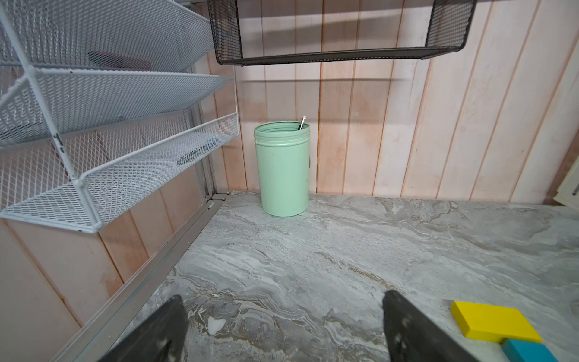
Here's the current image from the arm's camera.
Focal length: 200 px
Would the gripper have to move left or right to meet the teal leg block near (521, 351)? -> Right
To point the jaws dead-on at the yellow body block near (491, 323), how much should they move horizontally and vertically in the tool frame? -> Right: 0.214 meters, down: 0.124 meters
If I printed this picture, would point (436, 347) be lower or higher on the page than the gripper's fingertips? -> Lower
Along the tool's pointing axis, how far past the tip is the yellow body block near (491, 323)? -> 0.063 meters
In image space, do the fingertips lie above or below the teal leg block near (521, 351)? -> Above
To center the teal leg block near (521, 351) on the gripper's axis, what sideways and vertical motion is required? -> Right: 0.220 meters, down: 0.124 meters
